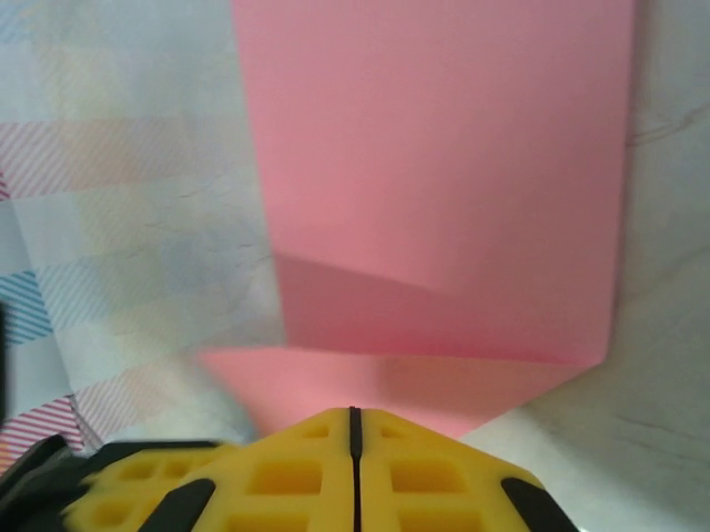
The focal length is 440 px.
Estimate how far from the lens the sheet seen at <444, 166> is. I need it in cm.
9 centimeters.
Between the sheet seen at <444, 166> and the surface at <137, 456>, what's the distance (cm)?
Close to 13 centimeters.
For the log: distance between the surface at <549, 205> and the surface at <589, 390> (cm)?
About 4 centimeters.
Along the viewing direction, how far away is the surface at <550, 392> (cm)?
Its depth is about 9 centimeters.
Compute the norm of the vector from the surface at <614, 146> to the surface at <550, 392>. I need it in cm.
About 5 centimeters apart.
Distance between the surface at <178, 261> and the surface at <578, 96> please
I need it in cm.
Roughly 18 centimeters in a straight line.
Tell me if the surface at <614, 146> is beyond 10 centimeters from the camera. Reply YES or NO.
NO
